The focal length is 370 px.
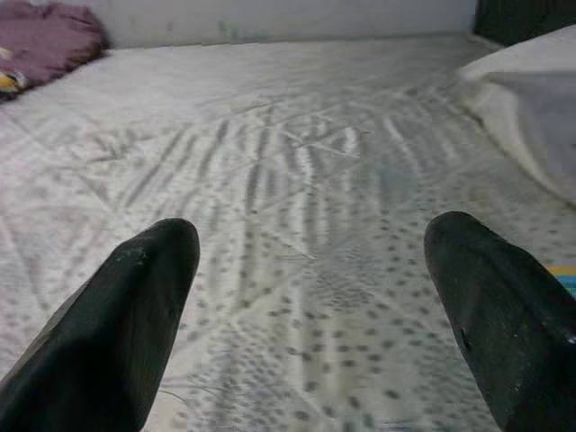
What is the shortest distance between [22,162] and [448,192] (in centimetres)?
60.4

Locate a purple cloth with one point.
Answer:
[46, 40]

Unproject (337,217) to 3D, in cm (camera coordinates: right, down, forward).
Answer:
(5.1, 0.2, 39.6)

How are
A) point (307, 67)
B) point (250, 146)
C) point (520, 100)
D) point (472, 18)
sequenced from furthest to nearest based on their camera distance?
point (472, 18) > point (307, 67) > point (250, 146) > point (520, 100)

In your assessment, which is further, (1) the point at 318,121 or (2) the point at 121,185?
(1) the point at 318,121

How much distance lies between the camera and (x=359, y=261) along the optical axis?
33.6cm

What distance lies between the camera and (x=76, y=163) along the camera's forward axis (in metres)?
0.541

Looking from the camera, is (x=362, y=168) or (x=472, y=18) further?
(x=472, y=18)

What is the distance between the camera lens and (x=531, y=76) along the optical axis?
450mm

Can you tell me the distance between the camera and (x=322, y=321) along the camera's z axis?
11.10 inches

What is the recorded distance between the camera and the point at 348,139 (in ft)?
1.863

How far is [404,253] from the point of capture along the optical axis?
34.4cm

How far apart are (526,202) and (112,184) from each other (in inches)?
19.82

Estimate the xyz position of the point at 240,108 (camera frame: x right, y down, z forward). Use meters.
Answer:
(-0.095, -0.205, 0.703)

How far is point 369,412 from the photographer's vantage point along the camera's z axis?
0.735ft

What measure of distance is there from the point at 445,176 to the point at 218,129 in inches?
14.48

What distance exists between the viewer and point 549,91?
1.368ft

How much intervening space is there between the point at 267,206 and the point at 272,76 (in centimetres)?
57.5
